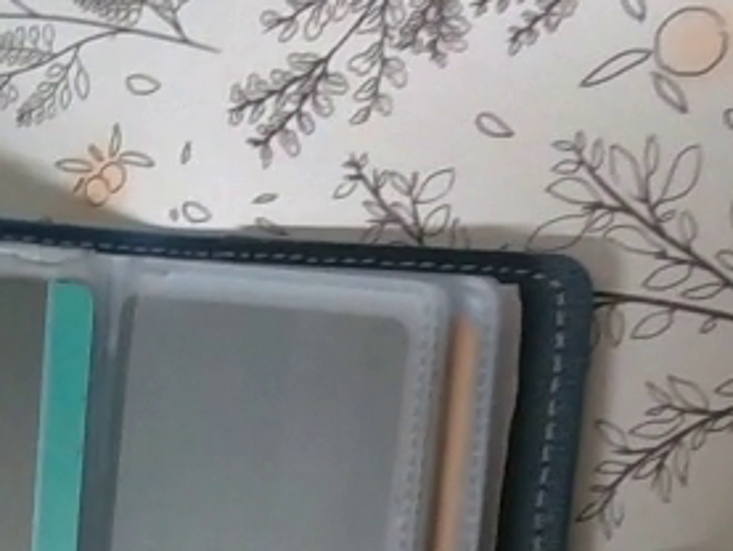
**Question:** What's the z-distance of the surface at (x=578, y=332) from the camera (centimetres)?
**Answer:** Roughly 13.5 centimetres

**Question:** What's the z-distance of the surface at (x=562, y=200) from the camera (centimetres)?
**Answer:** Roughly 14.0 centimetres

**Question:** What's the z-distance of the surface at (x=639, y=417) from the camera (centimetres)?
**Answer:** Roughly 13.3 centimetres

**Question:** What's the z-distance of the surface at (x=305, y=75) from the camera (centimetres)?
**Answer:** Roughly 16.0 centimetres

